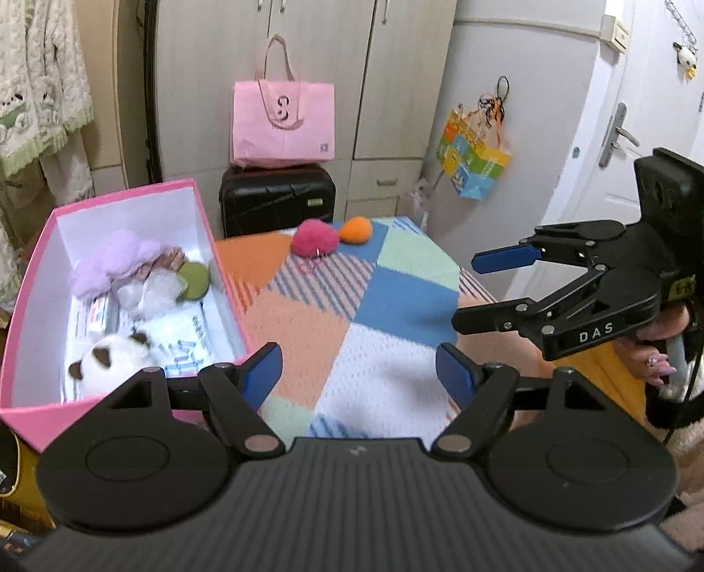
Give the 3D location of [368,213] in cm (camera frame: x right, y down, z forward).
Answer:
(5.6, -25.2, 139.0)

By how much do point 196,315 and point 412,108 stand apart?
1.14 metres

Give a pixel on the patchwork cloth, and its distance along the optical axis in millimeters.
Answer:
(387, 304), 398 millimeters

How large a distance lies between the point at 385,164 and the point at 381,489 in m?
1.31

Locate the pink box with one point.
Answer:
(207, 247)

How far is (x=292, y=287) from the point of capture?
39.6cm

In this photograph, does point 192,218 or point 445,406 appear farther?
point 192,218

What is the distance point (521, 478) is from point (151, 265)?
1.183ft

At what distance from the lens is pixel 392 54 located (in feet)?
3.16

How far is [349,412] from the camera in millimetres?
278

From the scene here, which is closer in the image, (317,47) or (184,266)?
(184,266)

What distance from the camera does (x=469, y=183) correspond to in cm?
95.4

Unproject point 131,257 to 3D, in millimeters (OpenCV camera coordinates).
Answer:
(-225, -15, 275)

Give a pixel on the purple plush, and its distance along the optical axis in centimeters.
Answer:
(117, 260), 26.8 centimeters

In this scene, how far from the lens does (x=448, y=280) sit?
0.45 meters

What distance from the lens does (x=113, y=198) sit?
1.009 ft

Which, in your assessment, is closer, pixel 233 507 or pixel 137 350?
pixel 233 507

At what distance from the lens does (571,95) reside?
2.098ft

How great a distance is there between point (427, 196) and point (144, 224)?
1185 millimetres

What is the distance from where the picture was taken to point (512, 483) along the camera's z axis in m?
0.05
